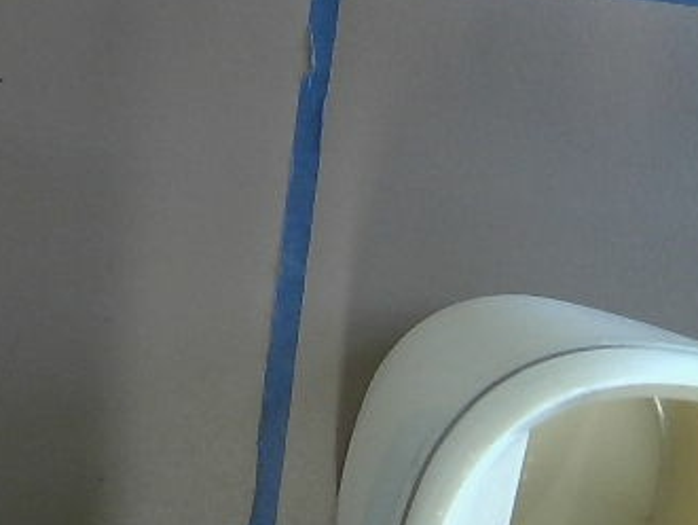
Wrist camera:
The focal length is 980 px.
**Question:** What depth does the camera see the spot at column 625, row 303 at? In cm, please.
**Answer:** Estimated at 36.1 cm.

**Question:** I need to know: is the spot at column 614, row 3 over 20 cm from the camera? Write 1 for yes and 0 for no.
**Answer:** 1

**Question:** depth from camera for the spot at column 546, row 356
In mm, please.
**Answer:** 230 mm.

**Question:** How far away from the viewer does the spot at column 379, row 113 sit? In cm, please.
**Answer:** The camera is 34.2 cm from the spot at column 379, row 113.

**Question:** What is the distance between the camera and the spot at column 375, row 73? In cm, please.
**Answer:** Around 34.0 cm.

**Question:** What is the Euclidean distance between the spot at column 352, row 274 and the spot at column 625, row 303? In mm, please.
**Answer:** 98 mm or so.

